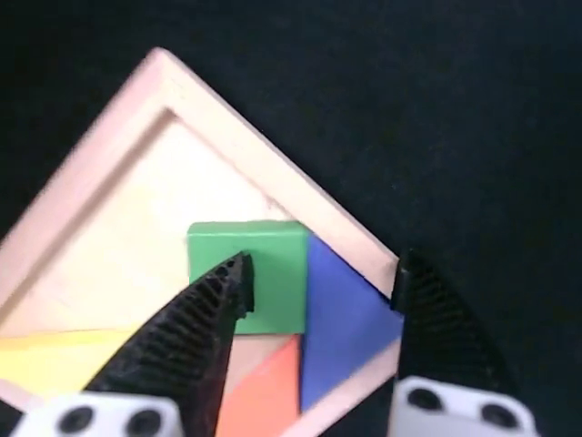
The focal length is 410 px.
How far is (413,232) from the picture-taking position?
0.130m

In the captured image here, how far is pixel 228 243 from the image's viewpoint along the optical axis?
121mm

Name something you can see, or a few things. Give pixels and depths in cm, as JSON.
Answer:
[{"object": "green square", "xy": [273, 273], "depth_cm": 12.4}, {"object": "blue triangle", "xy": [345, 320], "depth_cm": 13.4}, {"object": "yellow triangle", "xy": [54, 360], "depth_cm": 13.4}]

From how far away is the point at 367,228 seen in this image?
12.8cm

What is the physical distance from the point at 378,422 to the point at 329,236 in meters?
0.083

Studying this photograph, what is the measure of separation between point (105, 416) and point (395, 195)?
93mm

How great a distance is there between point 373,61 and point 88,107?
7.8 centimetres

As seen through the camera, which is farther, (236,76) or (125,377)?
(236,76)

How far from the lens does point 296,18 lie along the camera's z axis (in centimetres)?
10.8

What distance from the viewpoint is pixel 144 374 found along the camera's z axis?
3.35 inches

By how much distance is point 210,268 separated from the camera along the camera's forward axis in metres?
0.123

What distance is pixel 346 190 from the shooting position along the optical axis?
12.4 cm

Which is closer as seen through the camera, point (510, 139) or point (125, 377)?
point (125, 377)

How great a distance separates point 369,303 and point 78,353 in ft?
0.311

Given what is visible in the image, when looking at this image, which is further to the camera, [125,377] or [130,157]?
[130,157]

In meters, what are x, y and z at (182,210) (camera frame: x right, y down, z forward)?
(-0.031, -0.001, 0.122)

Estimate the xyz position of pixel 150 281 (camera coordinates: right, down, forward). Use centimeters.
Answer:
(-4.3, 2.2, 13.0)

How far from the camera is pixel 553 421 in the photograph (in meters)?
0.161
